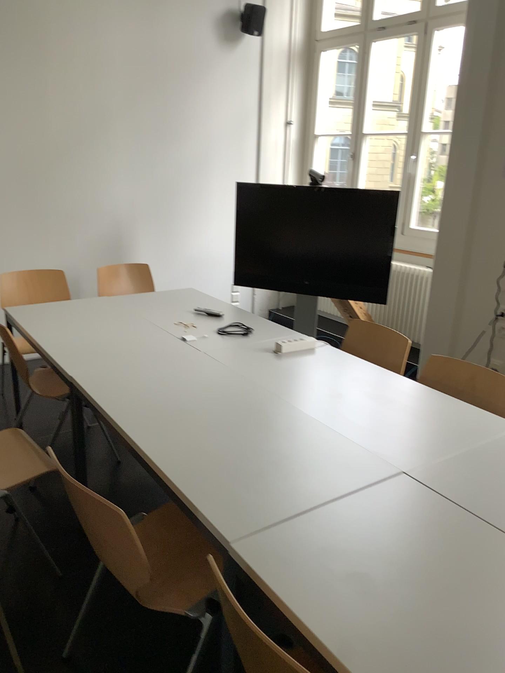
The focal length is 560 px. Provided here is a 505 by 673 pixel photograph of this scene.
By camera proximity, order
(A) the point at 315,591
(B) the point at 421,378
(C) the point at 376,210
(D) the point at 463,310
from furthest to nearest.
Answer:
1. (C) the point at 376,210
2. (D) the point at 463,310
3. (B) the point at 421,378
4. (A) the point at 315,591

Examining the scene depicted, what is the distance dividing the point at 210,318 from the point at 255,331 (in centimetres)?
32

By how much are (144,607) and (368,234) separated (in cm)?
315

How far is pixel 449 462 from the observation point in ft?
5.50

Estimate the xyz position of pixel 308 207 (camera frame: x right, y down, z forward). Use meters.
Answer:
(0.43, -0.94, 4.32)

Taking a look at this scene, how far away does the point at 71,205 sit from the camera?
432 cm

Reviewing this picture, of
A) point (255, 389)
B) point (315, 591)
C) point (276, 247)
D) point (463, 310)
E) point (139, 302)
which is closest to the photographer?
point (315, 591)

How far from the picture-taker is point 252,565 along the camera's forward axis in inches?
48.3

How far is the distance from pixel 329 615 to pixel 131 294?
2.92 m

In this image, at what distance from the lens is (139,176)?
15.0 feet

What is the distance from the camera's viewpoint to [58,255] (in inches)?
172

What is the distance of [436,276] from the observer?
3678 millimetres

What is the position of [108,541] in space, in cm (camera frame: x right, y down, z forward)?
(-37, 55, 146)

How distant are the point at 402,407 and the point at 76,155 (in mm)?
3307

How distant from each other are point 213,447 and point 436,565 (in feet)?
2.39

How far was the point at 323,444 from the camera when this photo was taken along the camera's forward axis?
69.3 inches

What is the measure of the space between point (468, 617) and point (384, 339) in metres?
1.72

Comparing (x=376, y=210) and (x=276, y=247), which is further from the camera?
(x=276, y=247)

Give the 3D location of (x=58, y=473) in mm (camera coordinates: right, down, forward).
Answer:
(-668, 498, 1934)

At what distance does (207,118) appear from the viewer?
15.7ft

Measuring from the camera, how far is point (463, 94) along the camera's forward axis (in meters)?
3.38

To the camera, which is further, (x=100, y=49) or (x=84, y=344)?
(x=100, y=49)

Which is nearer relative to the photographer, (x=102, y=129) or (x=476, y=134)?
(x=476, y=134)
